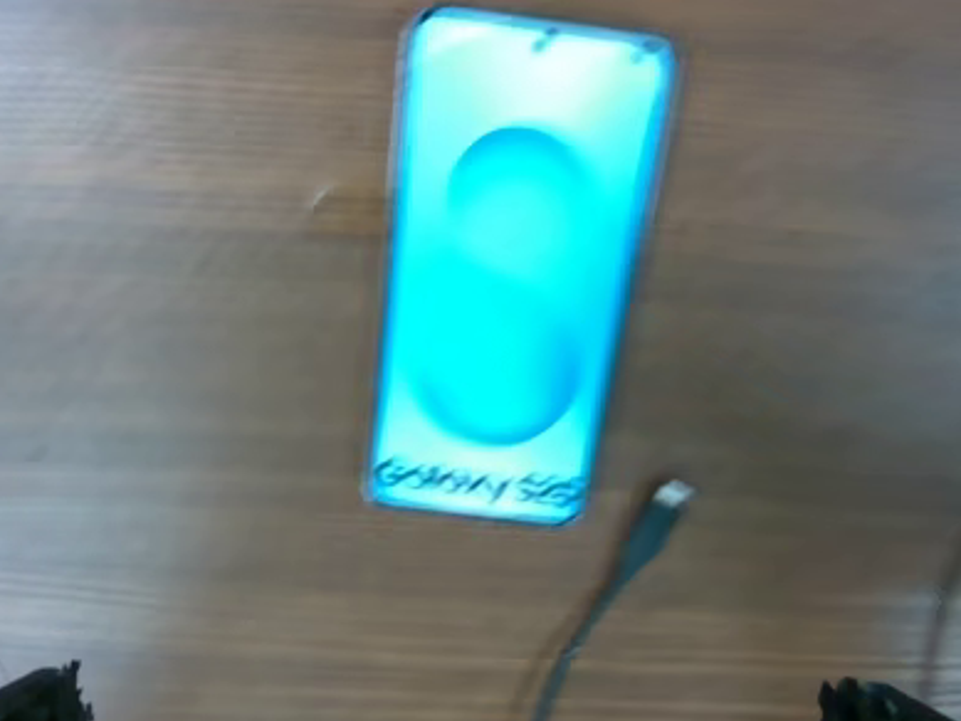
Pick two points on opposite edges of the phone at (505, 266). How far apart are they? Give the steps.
Real size ~ 6.8 cm
Edge pixels: (392, 252), (627, 281)
Size in pixels = sqrt((627 - 392)**2 + (281 - 252)**2) = 237 px
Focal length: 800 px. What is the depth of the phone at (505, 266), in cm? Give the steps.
Depth = focal length * real size / size in pixels = 800 * 6.8 / 237 = 23.0 cm
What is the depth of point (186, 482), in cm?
26.3
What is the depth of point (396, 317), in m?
0.238
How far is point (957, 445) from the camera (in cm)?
26.3
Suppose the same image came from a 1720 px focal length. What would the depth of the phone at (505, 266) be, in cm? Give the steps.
Depth = focal length * real size / size in pixels = 1720 * 6.8 / 237 = 49.4 cm
